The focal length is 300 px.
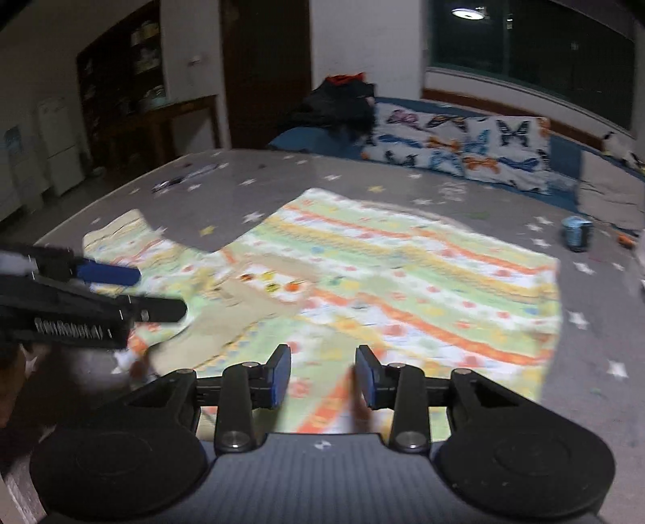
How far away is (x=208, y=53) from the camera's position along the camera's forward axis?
2.005 metres

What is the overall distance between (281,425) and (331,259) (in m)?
0.178

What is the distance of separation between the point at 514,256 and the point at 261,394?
0.314 metres

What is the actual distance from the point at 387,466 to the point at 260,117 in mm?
2677

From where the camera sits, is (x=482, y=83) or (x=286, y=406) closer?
(x=286, y=406)

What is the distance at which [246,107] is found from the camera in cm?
224.4

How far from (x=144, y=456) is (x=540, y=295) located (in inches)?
11.96

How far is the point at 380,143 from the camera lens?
1640mm

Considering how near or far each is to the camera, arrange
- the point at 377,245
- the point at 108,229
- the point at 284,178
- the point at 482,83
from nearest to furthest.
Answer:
1. the point at 377,245
2. the point at 108,229
3. the point at 284,178
4. the point at 482,83

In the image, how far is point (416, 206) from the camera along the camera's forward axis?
1.287 ft

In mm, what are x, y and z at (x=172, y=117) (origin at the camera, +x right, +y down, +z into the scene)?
(-1197, -1295, 1928)

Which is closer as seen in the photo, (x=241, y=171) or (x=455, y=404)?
(x=455, y=404)

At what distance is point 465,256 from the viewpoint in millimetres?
296

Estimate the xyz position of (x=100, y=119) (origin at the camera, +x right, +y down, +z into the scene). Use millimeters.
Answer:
(-3160, -2279, 2933)

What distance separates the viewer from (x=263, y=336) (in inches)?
7.73

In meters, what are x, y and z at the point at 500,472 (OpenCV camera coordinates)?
(0.033, 0.036, 0.040)

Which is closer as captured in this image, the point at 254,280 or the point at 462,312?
the point at 462,312

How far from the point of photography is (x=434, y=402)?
88 mm

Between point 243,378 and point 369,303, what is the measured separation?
16.9 centimetres

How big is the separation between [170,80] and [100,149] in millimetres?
1845

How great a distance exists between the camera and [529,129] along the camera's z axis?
51.64 inches

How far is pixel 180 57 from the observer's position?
2.093 m

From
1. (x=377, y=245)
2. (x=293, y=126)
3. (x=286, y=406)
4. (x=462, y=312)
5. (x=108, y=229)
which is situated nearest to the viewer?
(x=286, y=406)
